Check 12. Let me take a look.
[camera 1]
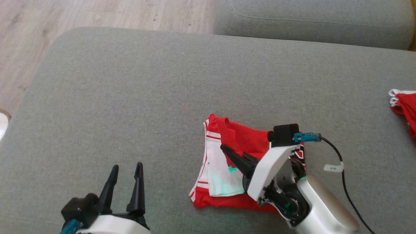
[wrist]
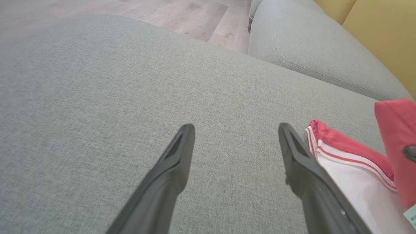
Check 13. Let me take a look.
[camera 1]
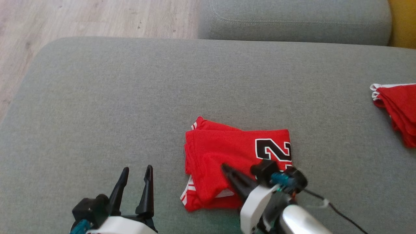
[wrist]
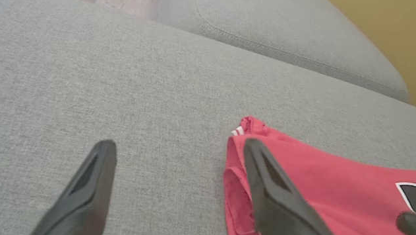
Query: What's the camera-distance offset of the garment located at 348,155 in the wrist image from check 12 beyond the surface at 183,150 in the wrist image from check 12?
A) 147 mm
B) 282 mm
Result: A
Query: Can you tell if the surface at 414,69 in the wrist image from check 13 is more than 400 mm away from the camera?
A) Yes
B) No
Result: A
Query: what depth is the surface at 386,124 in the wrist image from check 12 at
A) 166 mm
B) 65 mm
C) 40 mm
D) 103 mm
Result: A
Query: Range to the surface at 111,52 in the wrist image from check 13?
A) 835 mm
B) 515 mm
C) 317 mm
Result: C
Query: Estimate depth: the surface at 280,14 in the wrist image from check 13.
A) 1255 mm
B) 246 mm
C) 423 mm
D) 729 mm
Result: D
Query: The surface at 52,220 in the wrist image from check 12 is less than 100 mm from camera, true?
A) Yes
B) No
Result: B
